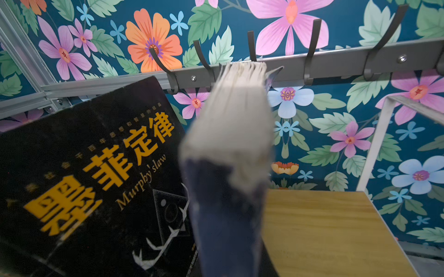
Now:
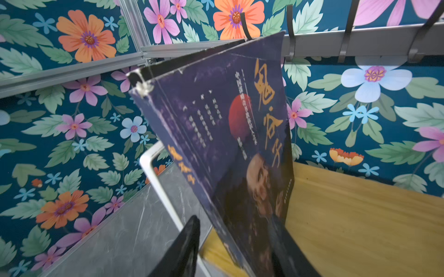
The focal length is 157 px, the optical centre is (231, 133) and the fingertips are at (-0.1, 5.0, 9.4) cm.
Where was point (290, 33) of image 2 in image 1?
[205, 65]
